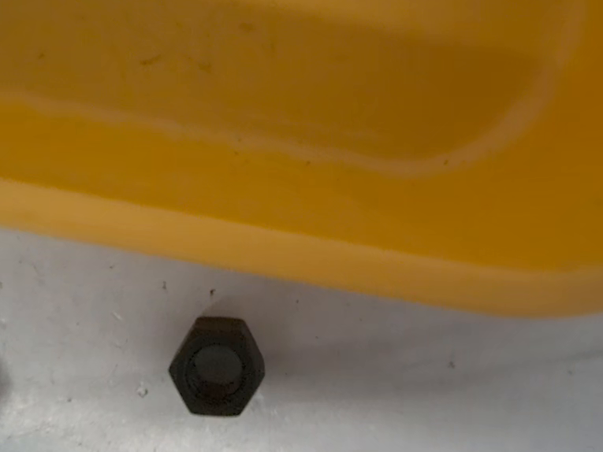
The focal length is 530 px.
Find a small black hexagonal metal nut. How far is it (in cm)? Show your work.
Pixel: (217, 370)
Opposite edges: (192, 412), (244, 322)
Size in the image = sqrt((244 - 192)^2 + (412 - 322)^2) = 104 px
Physical size ≈ 2.4 cm
Depth = focal length * physical size / size in the image = 530 * 2.4 / 104 = 12.2 cm
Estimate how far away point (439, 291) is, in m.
0.068
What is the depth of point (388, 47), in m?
0.122
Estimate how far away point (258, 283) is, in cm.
13.4
